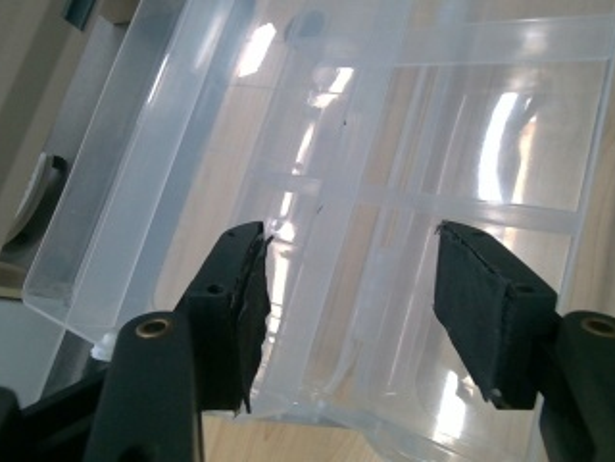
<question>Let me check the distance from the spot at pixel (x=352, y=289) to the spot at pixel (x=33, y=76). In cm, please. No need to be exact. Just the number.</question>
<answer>122</answer>
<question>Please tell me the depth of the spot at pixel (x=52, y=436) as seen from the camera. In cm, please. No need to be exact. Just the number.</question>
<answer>6</answer>
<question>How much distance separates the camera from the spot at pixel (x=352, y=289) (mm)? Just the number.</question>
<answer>335</answer>
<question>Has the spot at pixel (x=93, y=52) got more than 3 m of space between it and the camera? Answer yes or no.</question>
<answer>No.</answer>
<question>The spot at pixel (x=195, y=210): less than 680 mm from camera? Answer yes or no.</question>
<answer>Yes.</answer>
